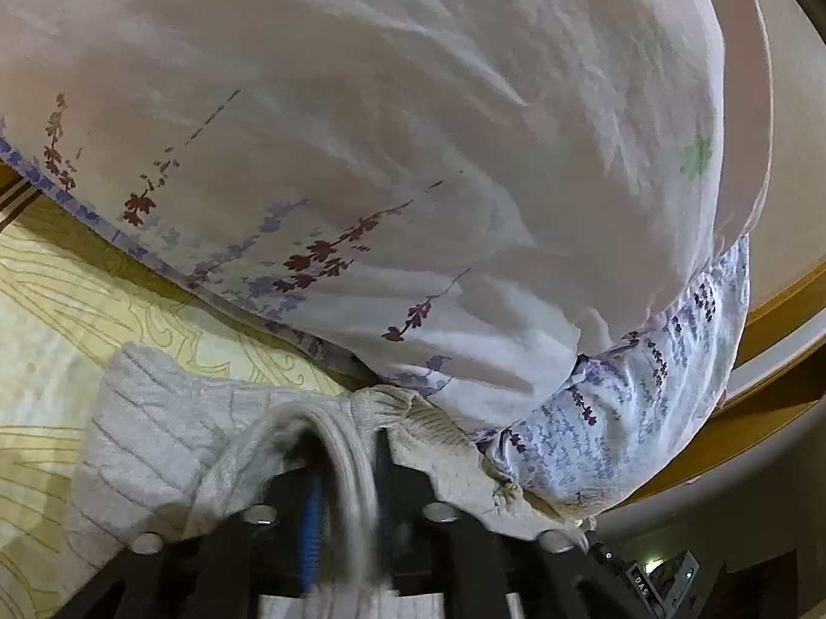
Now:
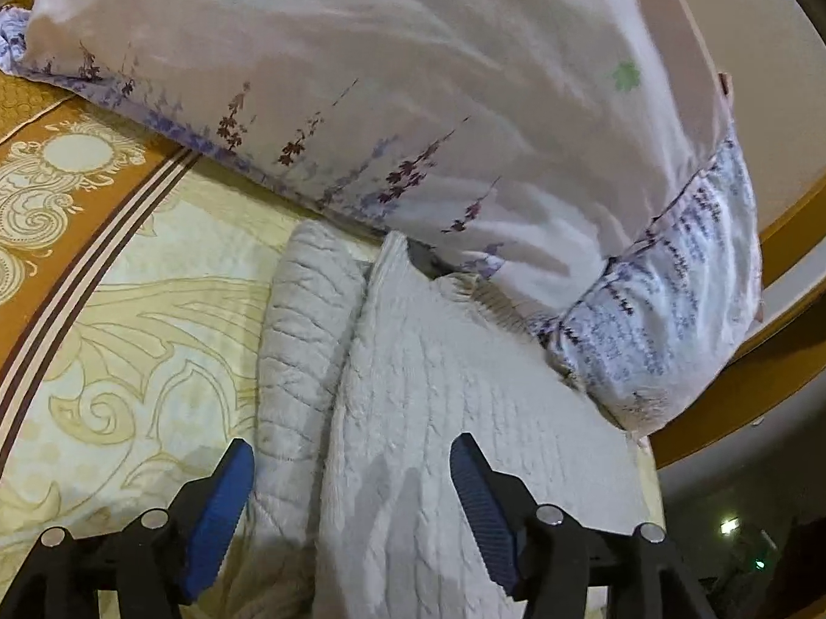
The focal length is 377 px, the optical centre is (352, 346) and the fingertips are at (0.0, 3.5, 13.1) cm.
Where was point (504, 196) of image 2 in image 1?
[468, 295]
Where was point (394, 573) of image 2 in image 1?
out of view
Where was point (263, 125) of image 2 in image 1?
[92, 164]
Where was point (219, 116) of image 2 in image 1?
[41, 144]
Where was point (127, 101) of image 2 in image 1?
out of view
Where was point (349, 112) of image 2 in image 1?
[223, 151]
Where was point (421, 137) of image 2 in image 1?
[350, 205]
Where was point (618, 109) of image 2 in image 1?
[672, 200]
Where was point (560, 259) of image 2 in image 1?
[526, 378]
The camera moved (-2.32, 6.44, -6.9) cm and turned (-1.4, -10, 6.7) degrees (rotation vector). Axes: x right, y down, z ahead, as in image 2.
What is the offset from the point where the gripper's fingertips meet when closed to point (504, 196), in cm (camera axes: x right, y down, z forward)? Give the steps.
Match in image 1: (468, 295)
Lens distortion: too large to triangulate
Depth ≈ 21.5 cm
Right of the camera ≈ 9.7 cm
Down from the camera ≈ -9.7 cm
From the fingertips = (right, down, depth) − fingertips = (9.7, -9.7, 21.5) − (0.0, 3.5, 13.1) = (9.7, -13.2, 8.4) cm
Would the fingertips close on that exact spot? no
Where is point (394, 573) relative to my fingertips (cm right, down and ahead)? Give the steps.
Match in image 1: out of view, so can't triangulate
Depth ≈ 11.2 cm
Right of the camera ≈ 1.4 cm
Down from the camera ≈ 7.8 cm
From the fingertips = (right, down, depth) − fingertips = (1.4, 7.8, 11.2) − (0.0, 3.5, 13.1) = (1.4, 4.3, -1.9) cm
Would the fingertips close on that exact spot? no
